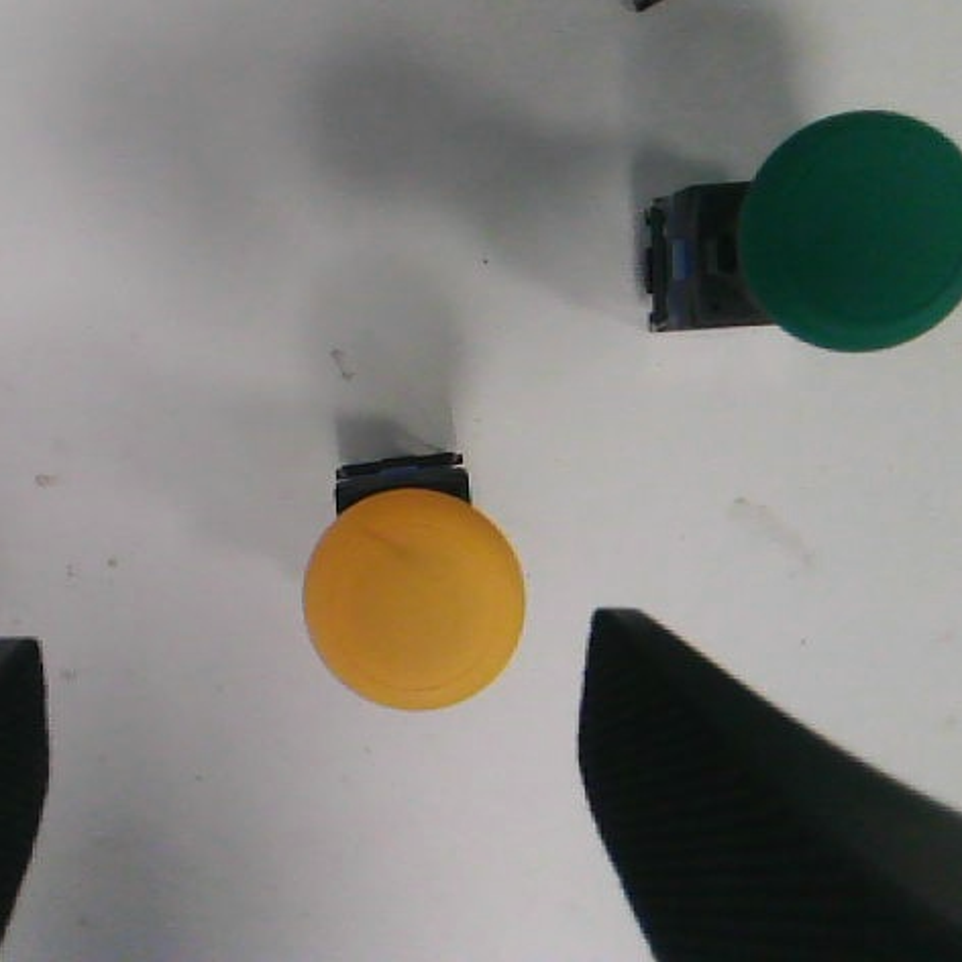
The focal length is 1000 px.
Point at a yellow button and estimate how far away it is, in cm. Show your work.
Pixel: (412, 596)
Endpoints: (304, 599), (524, 599)
Size in the image = 524 - 304 = 220 px
Real size ~ 3.8 cm
Distance = focal length * real size / size in the image = 1000 * 3.8 / 220 = 17.3 cm
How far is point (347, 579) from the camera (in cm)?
17.1
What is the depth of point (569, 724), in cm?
24.7
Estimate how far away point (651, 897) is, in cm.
9.9
